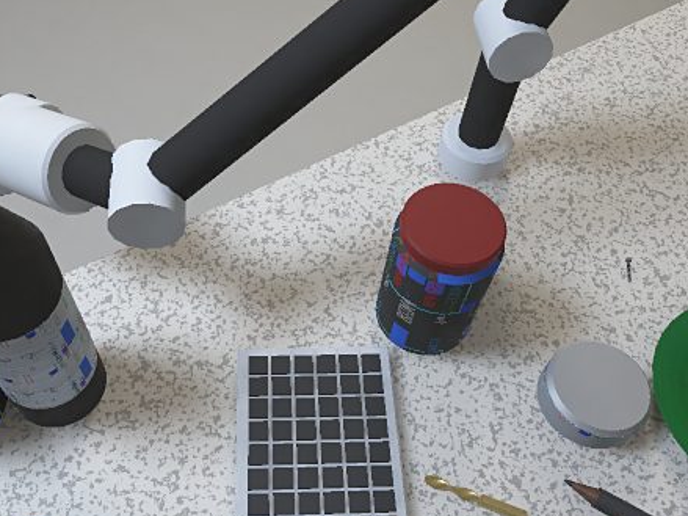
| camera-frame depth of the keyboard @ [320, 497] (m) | 0.540 |
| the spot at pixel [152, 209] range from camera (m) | 0.483 |
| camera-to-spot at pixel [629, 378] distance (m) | 0.595 |
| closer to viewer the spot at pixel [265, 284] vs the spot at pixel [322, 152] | spot at pixel [265, 284] |
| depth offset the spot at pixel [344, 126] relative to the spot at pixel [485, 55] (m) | 1.296 |
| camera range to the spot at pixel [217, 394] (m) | 0.594 |
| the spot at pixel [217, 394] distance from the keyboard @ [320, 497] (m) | 0.123 |
